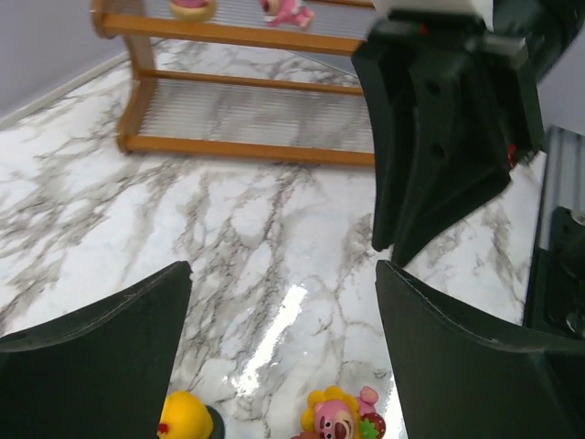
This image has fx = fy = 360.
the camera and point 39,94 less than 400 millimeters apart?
no
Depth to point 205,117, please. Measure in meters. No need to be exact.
approximately 0.54 meters
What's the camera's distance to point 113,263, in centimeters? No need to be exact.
approximately 39 centimeters
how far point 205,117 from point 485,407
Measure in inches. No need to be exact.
approximately 21 inches
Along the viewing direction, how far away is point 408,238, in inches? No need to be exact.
approximately 8 inches
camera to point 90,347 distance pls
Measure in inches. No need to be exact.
approximately 3 inches
